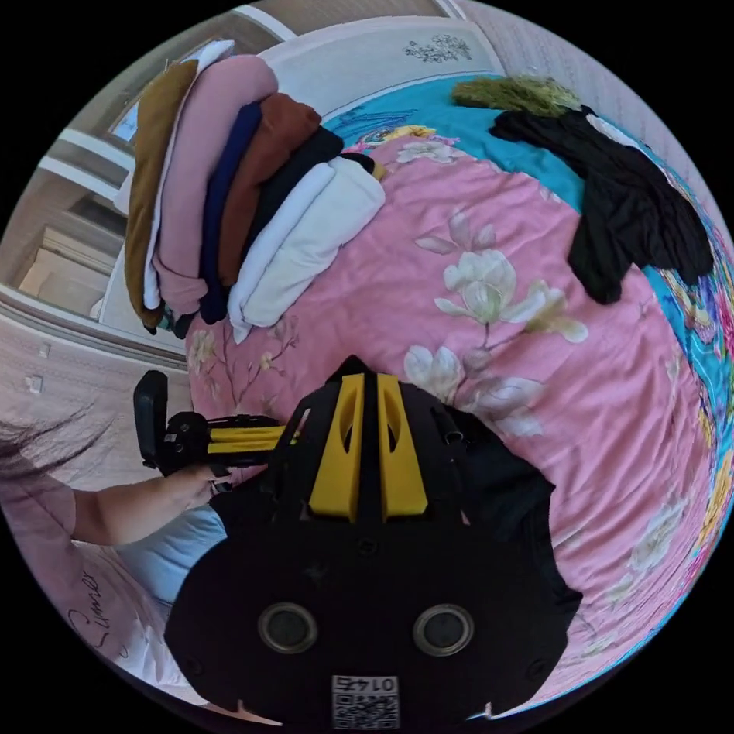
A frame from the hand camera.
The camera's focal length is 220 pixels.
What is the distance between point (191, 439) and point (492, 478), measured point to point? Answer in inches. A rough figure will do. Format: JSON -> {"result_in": 10}
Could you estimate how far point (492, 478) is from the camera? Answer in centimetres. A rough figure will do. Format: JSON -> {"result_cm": 15}
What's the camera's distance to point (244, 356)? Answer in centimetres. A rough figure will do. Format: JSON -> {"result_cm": 31}
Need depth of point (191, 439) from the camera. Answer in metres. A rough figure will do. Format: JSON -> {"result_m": 0.15}
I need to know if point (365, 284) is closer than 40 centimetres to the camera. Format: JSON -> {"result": true}
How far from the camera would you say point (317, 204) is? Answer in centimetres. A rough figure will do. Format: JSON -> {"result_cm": 21}
